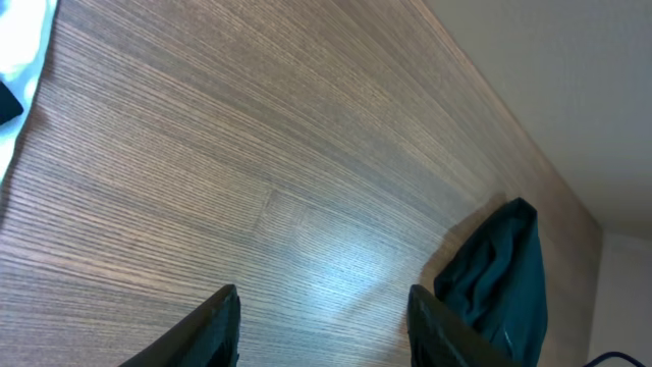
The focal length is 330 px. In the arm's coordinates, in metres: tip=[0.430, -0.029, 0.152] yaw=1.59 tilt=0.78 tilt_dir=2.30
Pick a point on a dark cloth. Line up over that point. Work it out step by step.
Dark cloth: pixel (490, 284)
Going straight down, the gripper lands at: (180, 236)
Error right in the picture ≈ 0.380 m
Error up in the picture ≈ -0.090 m
Picture right, in the arm's axes = (cos(yaw), sin(yaw)) = (cos(1.59), sin(1.59)) = (-0.019, 1.000)
Picture up, in the arm's axes = (-sin(yaw), cos(yaw)) = (-1.000, -0.019)
Move = error right * picture right + error up * picture up = 0.380 * (-0.019, 1.000) + (-0.090) * (-1.000, -0.019) = (0.083, 0.382) m
Goal = tip + move = (0.430, -0.029) + (0.083, 0.382) = (0.513, 0.353) m
Distance to move = sqrt(0.083^2 + 0.382^2) = 0.391 m
Lined up to begin with (within 0.02 m)? 0.391 >= 0.02, so no
